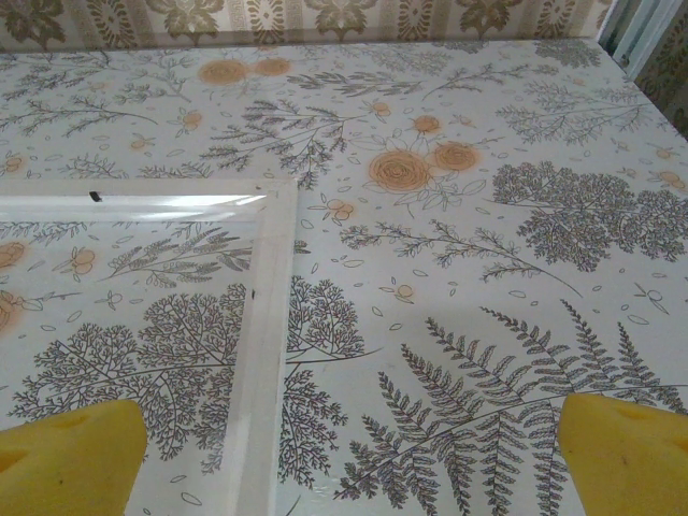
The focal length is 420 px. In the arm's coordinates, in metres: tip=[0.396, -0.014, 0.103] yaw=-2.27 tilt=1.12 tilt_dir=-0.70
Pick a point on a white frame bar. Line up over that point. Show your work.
White frame bar: at (27, 201)
Spot straight below the gripper: (348, 492)
Offset right in the image ≈ -0.193 m
Offset up in the image ≈ 0.155 m
Image right, in the arm's axes = (cos(yaw), sin(yaw)) = (cos(-2.27), sin(-2.27)) = (-0.644, -0.765)
Image up, in the arm's axes = (-sin(yaw), cos(yaw)) = (0.765, -0.644)
Move = offset right · image right + offset up · image up = -0.193 · (-0.644, -0.765) + 0.155 · (0.765, -0.644) = (0.243, 0.048) m
Goal = tip + move = (0.396, -0.014) + (0.243, 0.048) = (0.639, 0.034) m
Length of the move = √(0.243² + 0.048²) = 0.248 m
Already lined up (within 0.02 m)? 0.248 ≥ 0.02, so no
